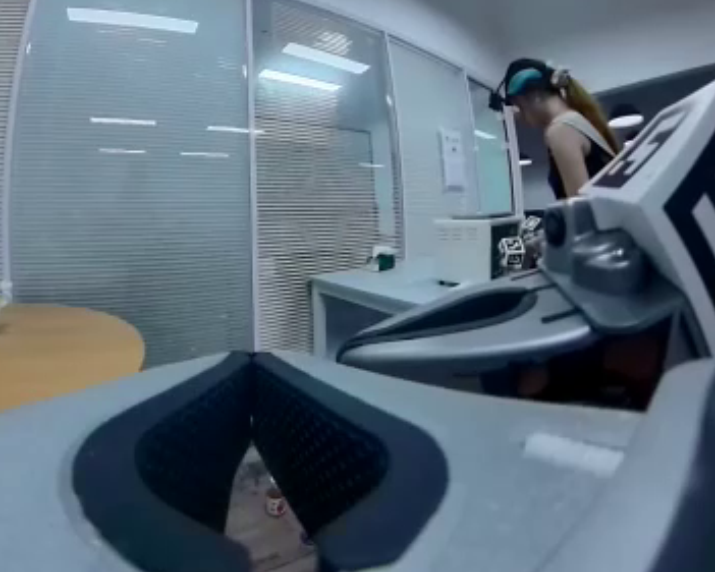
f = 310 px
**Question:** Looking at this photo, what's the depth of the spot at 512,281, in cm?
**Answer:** 17.8 centimeters

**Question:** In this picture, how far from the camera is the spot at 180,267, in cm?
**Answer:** 118.9 centimeters

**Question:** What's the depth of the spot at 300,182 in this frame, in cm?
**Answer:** 154.6 centimeters

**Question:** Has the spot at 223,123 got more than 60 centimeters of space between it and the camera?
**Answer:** yes

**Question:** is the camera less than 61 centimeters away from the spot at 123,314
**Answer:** no

